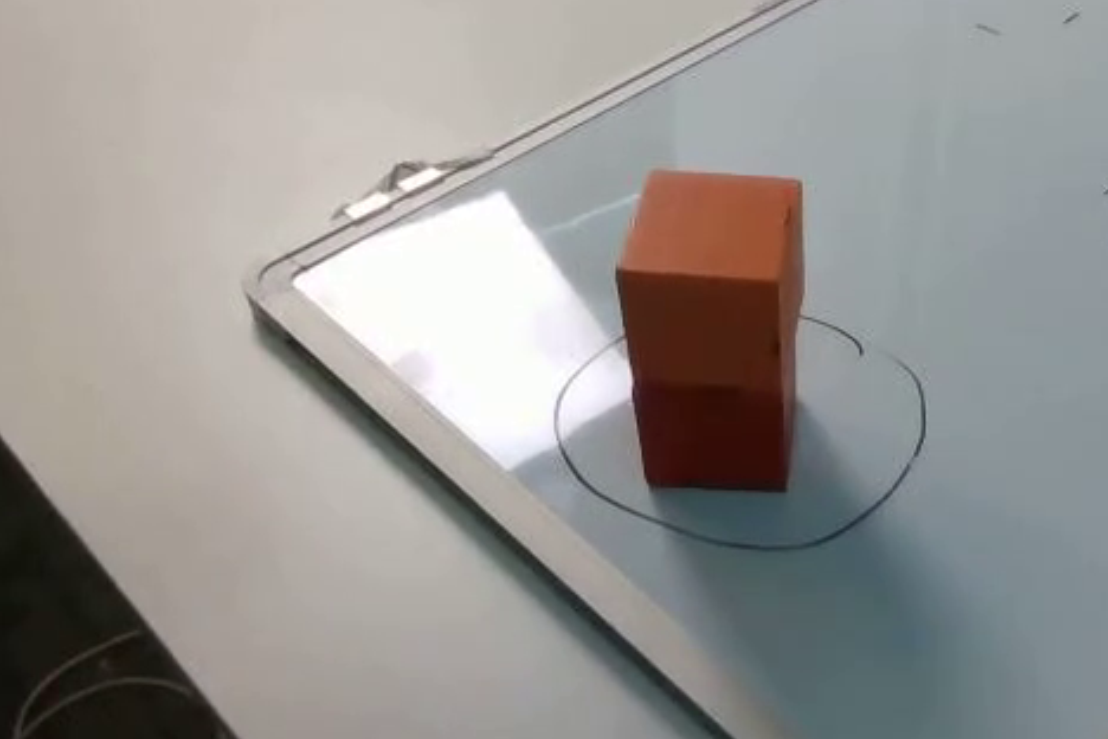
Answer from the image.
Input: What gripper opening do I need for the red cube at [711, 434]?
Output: It's about 5.4 centimeters across.
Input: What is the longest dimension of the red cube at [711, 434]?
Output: That's around 10.7 centimeters.
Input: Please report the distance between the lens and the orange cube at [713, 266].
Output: That's 43.2 centimeters.
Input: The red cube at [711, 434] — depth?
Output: It's 48.2 centimeters away.
